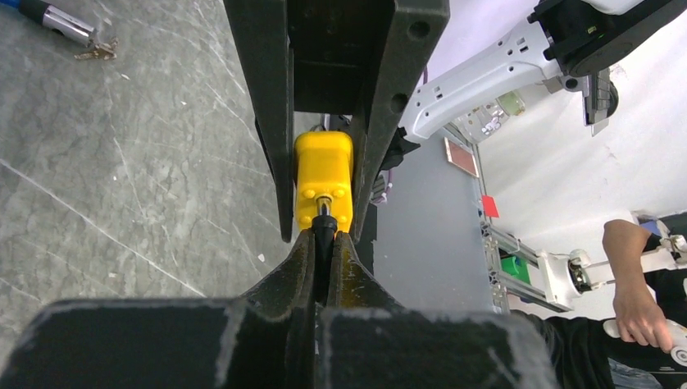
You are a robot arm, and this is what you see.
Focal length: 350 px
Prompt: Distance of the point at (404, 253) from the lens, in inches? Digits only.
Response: 25.0

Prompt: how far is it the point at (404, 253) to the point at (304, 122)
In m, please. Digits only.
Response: 0.289

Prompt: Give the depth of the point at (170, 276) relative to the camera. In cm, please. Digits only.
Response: 36.4

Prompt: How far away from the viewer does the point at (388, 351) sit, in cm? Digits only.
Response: 3.1

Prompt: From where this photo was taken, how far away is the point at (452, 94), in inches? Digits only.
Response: 17.7

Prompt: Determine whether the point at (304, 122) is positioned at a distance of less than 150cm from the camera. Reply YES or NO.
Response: YES

